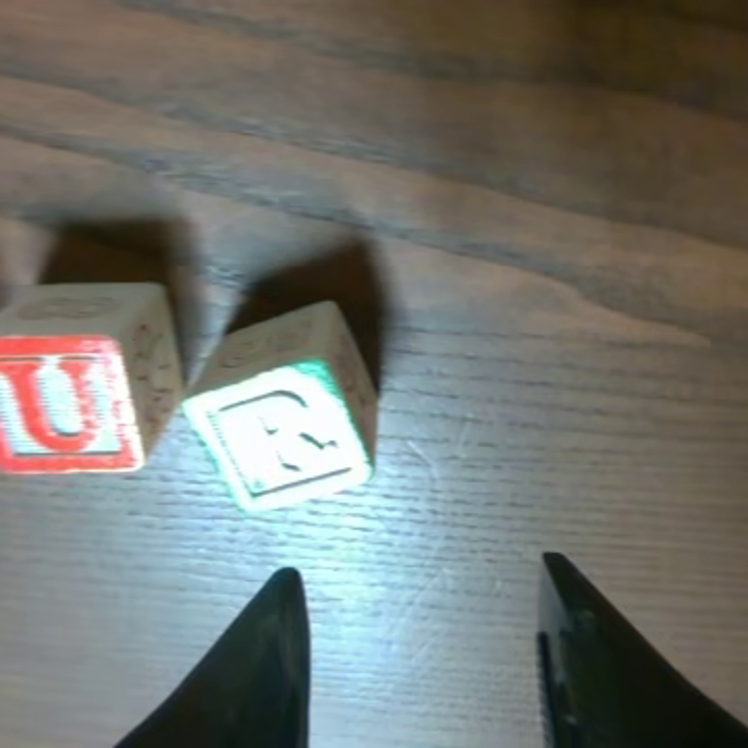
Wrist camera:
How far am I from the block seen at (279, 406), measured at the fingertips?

approx. 5.1cm

